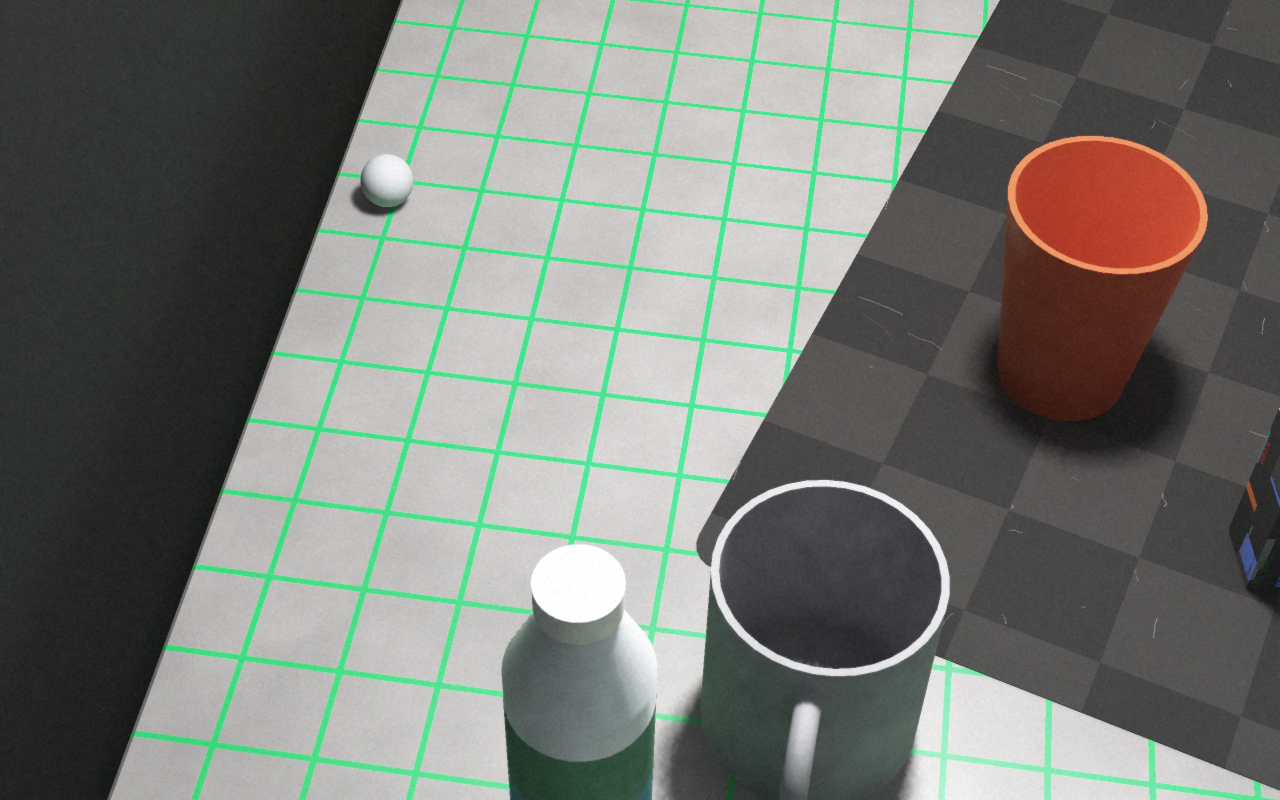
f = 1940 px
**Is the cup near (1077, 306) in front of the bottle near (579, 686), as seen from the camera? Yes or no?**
No.

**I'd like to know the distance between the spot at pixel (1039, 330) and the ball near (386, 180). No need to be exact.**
The actual distance between the spot at pixel (1039, 330) and the ball near (386, 180) is close to 324 millimetres.

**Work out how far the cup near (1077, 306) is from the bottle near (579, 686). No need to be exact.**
Measured point to point, the cup near (1077, 306) and the bottle near (579, 686) are 303 millimetres apart.

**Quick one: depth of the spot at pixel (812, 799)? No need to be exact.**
From the lens, the spot at pixel (812, 799) is about 748 millimetres away.

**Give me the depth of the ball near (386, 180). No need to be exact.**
The ball near (386, 180) lies at roughly 946 millimetres from the camera.

